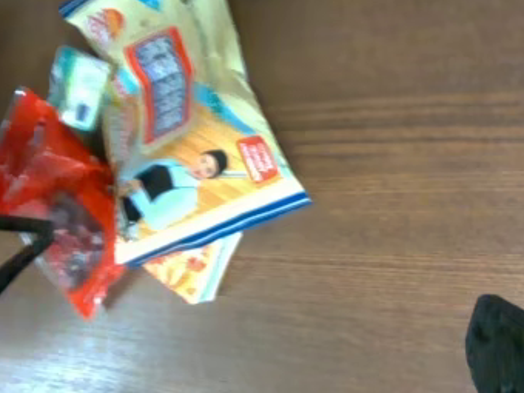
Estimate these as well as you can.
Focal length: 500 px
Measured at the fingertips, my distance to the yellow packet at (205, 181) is 8.9 in.
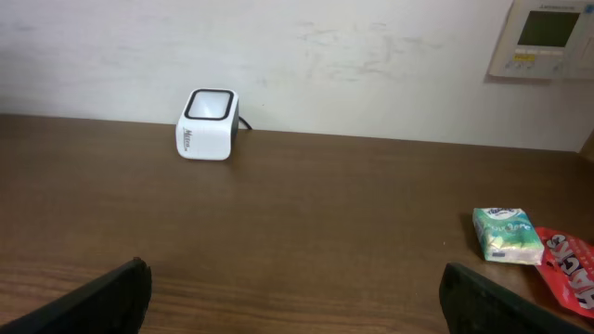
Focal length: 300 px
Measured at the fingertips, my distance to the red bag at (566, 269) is 13.5 in.
